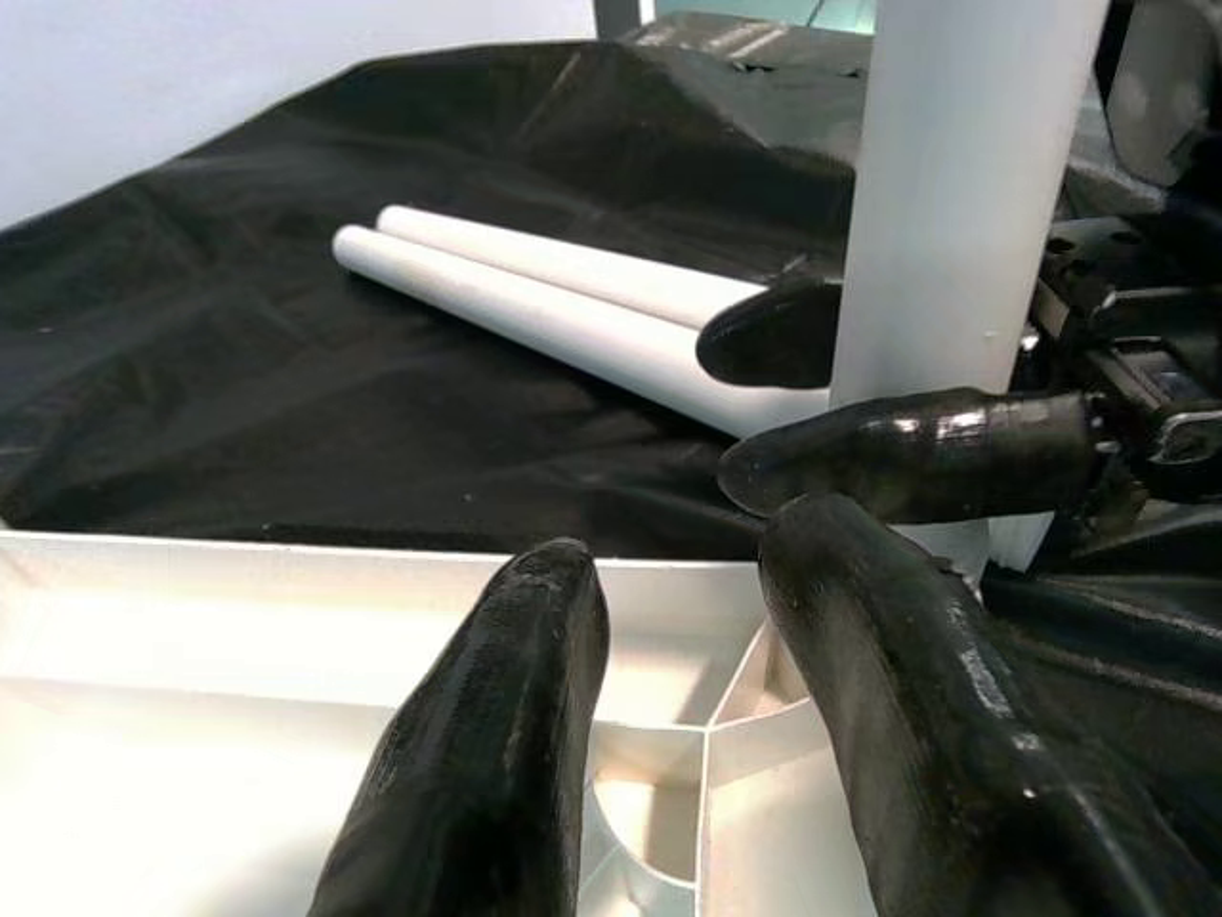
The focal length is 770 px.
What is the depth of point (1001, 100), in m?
0.12
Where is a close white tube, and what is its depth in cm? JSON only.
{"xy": [642, 354], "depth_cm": 29.3}
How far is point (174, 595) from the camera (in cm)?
23.3
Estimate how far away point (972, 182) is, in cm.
12.9
